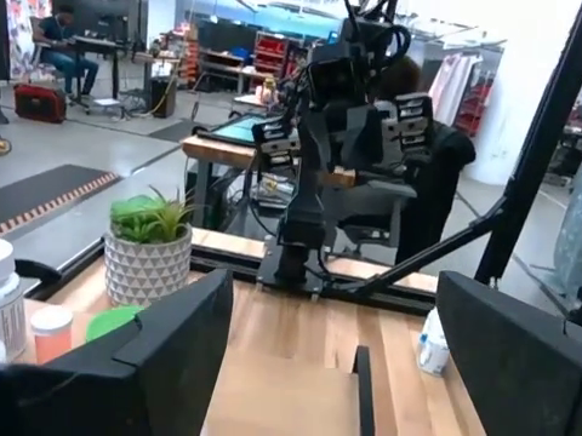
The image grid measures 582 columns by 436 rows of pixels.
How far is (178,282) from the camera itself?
25.23 inches

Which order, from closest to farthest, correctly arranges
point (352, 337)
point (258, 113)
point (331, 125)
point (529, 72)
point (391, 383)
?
1. point (331, 125)
2. point (391, 383)
3. point (352, 337)
4. point (258, 113)
5. point (529, 72)

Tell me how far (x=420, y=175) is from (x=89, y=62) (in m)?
5.017

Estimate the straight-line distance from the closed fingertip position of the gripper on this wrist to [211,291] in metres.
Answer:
0.038

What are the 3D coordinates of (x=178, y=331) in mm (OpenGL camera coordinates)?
(-20, -20, -71)

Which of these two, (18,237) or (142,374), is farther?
(18,237)

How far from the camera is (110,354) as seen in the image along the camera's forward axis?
62 millimetres

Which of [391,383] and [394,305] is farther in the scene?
[394,305]

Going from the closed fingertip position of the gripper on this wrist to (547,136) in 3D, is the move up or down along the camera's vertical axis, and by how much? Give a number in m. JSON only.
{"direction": "up", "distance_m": 0.151}

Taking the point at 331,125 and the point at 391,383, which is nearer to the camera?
the point at 331,125

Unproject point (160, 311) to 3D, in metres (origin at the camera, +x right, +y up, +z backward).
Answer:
(-0.026, -0.019, -0.078)

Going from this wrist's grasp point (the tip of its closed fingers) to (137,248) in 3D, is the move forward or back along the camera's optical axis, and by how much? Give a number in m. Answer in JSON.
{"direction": "forward", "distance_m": 0.471}

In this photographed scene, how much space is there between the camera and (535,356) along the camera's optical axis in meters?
0.067

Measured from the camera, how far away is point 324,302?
745 mm

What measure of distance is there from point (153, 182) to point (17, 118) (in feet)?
7.681

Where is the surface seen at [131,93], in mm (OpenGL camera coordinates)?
(-2199, 1718, -5511)

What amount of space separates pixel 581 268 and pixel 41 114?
215.60 inches

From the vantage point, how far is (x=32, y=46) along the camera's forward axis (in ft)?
15.678

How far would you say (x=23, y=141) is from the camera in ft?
12.934

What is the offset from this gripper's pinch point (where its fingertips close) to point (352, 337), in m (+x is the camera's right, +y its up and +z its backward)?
(0.090, -0.183, -0.552)

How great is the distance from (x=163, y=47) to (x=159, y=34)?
0.169 meters

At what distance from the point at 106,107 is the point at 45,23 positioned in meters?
1.119

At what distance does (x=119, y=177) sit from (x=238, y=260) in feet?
10.148

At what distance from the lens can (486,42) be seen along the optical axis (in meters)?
4.761

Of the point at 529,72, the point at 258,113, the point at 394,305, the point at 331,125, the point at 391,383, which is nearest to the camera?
the point at 331,125

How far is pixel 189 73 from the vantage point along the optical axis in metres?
5.500

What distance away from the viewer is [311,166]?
2.127ft
